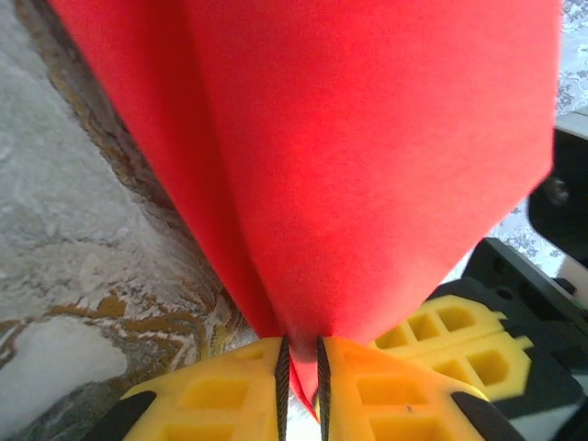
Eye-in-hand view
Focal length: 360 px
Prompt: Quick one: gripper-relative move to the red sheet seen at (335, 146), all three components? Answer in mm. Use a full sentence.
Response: Expressed in the hand's own frame, the displacement to the red sheet is 6 mm right, 54 mm up and 2 mm forward.

